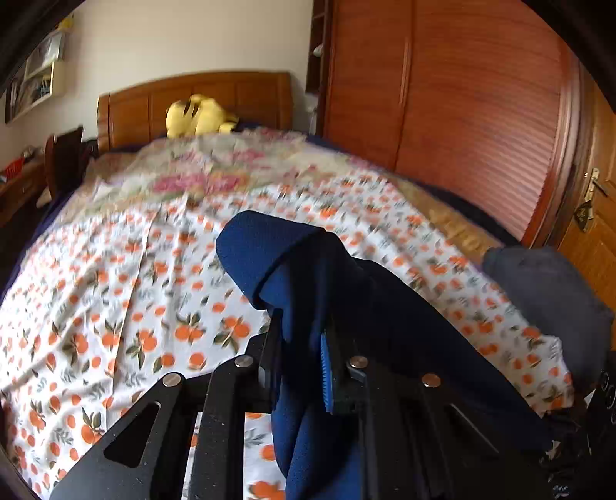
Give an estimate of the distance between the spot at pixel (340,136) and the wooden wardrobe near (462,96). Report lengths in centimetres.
around 78.5 centimetres
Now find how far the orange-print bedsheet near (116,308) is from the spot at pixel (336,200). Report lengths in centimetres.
around 55.8 centimetres
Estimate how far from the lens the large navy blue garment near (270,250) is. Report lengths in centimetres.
around 11.5 centimetres
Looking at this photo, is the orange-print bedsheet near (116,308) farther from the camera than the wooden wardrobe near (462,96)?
no
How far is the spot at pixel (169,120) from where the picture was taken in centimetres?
around 102.8 centimetres
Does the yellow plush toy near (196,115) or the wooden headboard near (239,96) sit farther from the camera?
the wooden headboard
